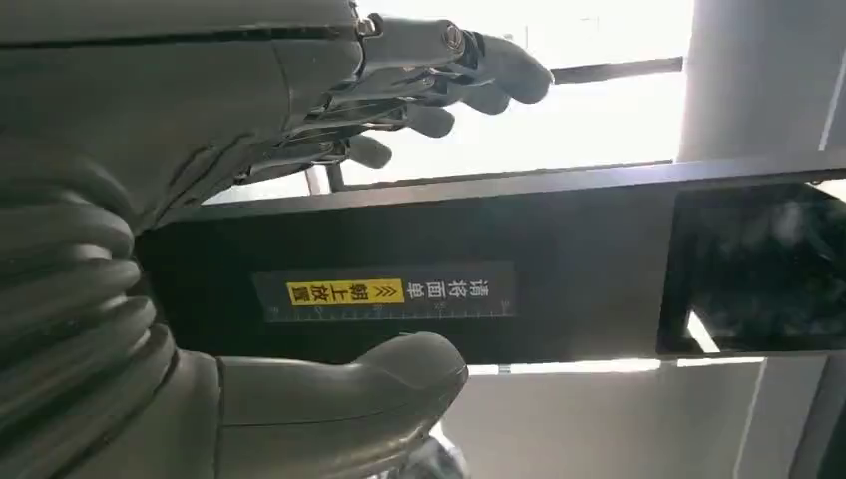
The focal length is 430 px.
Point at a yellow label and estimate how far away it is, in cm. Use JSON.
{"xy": [350, 291], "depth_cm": 31.6}
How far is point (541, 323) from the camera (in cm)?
30.8
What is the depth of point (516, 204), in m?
0.272
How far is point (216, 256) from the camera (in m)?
0.319
